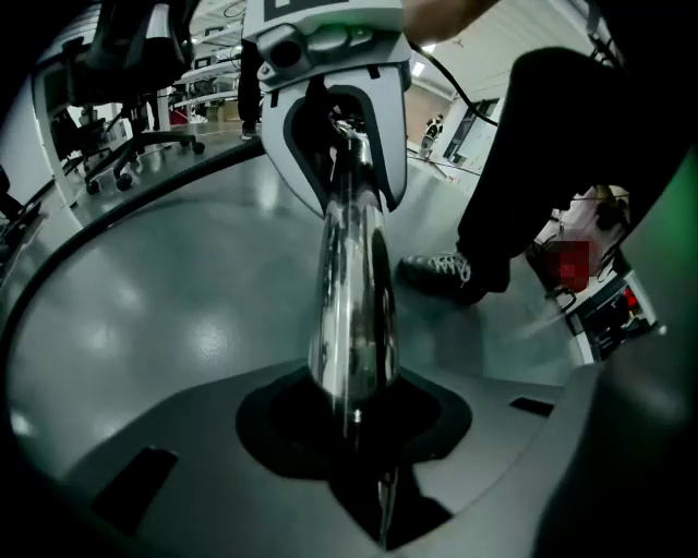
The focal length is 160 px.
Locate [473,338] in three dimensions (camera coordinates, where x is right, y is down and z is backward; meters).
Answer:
(0.314, 0.159, -0.340)

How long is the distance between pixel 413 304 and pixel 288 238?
318mm

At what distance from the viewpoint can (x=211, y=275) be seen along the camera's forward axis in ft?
0.837

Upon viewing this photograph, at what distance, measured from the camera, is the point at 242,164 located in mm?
541

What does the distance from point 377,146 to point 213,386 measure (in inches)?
12.82

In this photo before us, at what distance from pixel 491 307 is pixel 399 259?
36.2 centimetres

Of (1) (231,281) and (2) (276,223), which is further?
(2) (276,223)

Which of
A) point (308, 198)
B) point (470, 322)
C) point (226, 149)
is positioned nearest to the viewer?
point (308, 198)

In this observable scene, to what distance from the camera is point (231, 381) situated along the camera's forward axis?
179mm

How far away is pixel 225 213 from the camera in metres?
0.352

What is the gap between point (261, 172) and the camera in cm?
52.3

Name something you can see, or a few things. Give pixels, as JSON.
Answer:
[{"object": "tube", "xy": [349, 293]}]

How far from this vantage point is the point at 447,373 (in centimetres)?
27.2

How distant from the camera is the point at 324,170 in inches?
4.53

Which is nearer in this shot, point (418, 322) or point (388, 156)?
point (388, 156)

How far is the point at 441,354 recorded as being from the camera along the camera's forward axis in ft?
0.953

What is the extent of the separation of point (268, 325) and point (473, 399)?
1.422 feet

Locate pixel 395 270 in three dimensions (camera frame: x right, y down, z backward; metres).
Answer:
(0.112, -0.011, -0.387)
